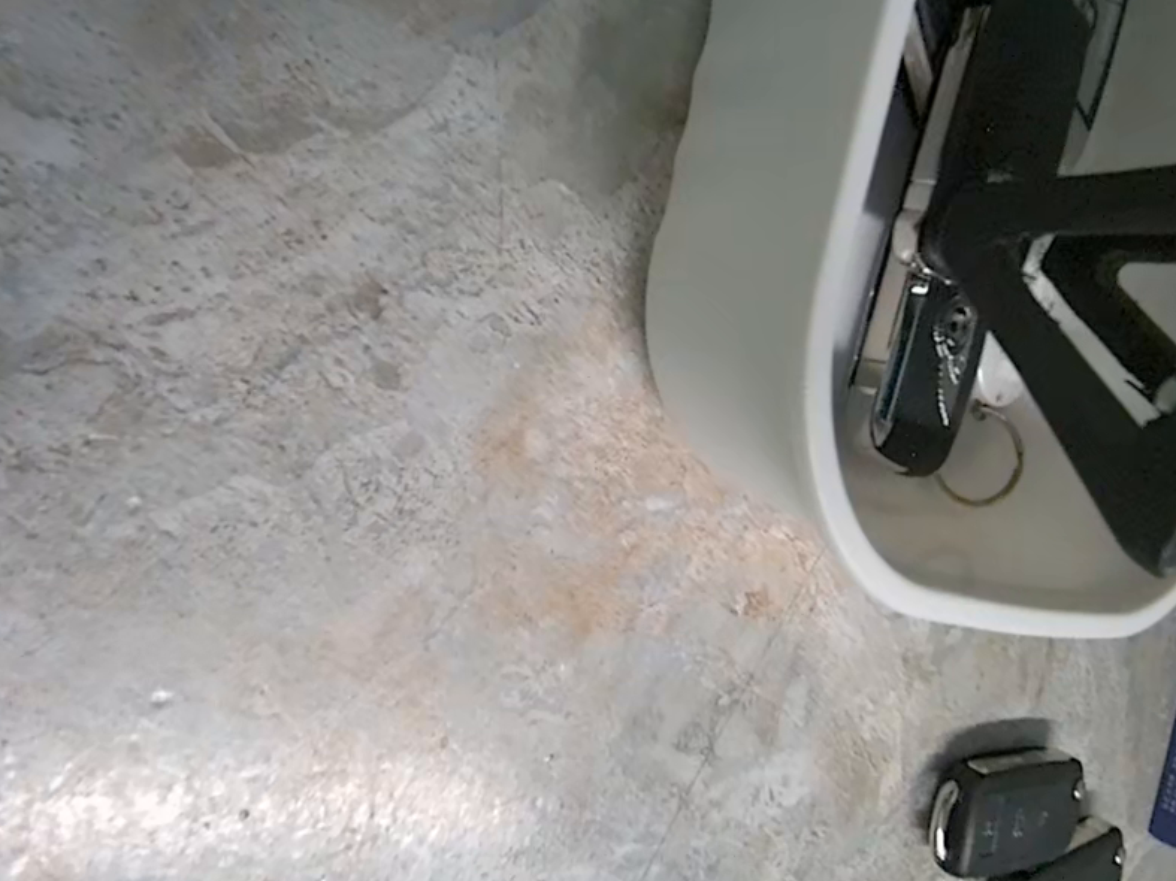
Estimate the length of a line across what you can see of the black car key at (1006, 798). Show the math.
True size: about 3.6 cm
Opposite edges: (1006, 751), (1006, 874)
Size in the image = 874 - 751 = 123 px
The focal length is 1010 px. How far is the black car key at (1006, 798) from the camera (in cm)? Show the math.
Depth = focal length * true size / size in the image = 1010 * 3.6 / 123 = 29.6 cm
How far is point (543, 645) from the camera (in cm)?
21.0
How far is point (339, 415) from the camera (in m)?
0.18
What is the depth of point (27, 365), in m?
0.15
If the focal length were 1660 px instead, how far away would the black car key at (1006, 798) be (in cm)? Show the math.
Depth = focal length * true size / size in the image = 1660 * 3.6 / 123 = 48.6 cm
